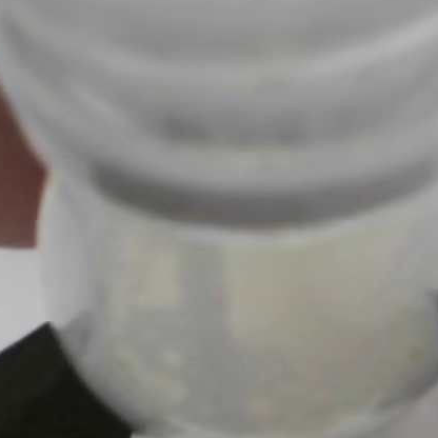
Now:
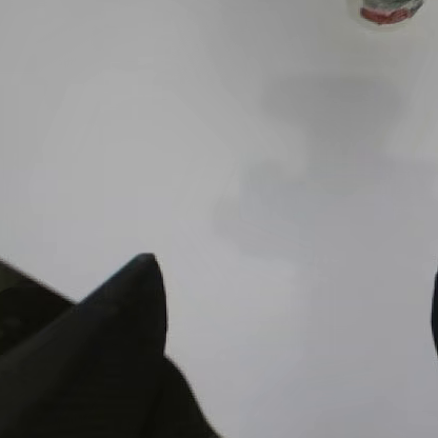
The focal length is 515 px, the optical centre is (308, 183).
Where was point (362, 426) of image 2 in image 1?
out of view
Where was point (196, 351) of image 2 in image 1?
out of view
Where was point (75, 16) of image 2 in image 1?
out of view
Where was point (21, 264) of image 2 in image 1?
out of view
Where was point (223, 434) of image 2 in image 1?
out of view
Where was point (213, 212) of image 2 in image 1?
out of view
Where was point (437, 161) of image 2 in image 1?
out of view
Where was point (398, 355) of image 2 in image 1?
out of view
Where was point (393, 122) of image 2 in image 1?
out of view
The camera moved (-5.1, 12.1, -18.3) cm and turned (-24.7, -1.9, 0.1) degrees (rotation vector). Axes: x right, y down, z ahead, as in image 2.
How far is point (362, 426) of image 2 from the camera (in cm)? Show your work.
Same point in image 1: out of view, so can't triangulate
Estimated depth ≈ 29.1 cm
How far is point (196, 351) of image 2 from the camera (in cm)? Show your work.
Same point in image 1: out of view, so can't triangulate
Estimated depth ≈ 29.8 cm
